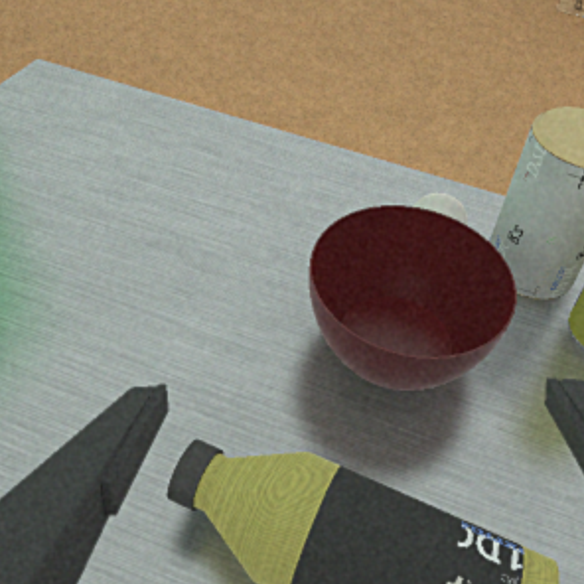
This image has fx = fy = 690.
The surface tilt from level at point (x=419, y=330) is 0 degrees.
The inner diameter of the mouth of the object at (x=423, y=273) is 4.7 in.
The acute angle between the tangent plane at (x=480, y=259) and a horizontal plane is 82 degrees.
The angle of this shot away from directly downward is 42 degrees.
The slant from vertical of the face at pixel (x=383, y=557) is 69 degrees.
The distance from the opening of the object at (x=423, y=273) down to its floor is 2.4 in.
